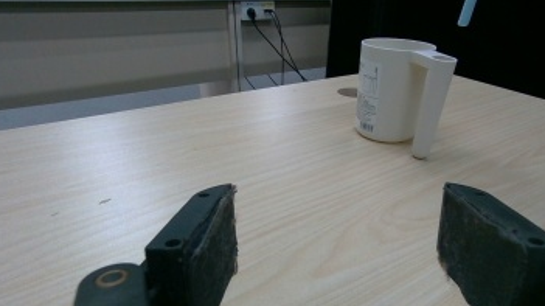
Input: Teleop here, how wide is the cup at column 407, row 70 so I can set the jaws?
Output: 9 centimeters
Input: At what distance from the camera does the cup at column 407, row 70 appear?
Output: 32 centimeters
